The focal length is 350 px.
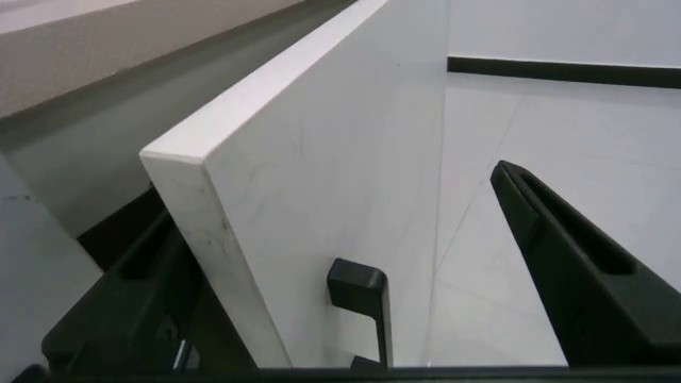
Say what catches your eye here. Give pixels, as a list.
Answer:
- door handle (362, 309)

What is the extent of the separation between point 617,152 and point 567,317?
1342 millimetres

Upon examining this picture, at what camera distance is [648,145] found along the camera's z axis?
1.119 meters

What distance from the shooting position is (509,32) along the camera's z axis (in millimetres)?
1509

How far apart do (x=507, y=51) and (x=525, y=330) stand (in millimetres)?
1284

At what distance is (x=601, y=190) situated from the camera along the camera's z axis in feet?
3.290

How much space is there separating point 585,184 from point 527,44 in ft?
2.665

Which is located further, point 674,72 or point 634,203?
point 674,72

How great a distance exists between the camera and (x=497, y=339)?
2.513 feet

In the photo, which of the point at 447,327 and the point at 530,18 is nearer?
the point at 447,327

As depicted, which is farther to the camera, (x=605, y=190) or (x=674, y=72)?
(x=674, y=72)

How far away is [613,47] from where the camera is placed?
4.567ft

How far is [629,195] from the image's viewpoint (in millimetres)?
975

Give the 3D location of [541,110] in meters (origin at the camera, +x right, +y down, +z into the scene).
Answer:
(0.799, -0.348, 1.365)

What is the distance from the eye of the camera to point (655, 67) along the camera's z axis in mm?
1329

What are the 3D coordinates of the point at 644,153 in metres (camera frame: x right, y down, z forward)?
(0.970, -0.141, 1.092)

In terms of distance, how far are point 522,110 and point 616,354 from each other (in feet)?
4.987

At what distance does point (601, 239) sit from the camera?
0.087 meters
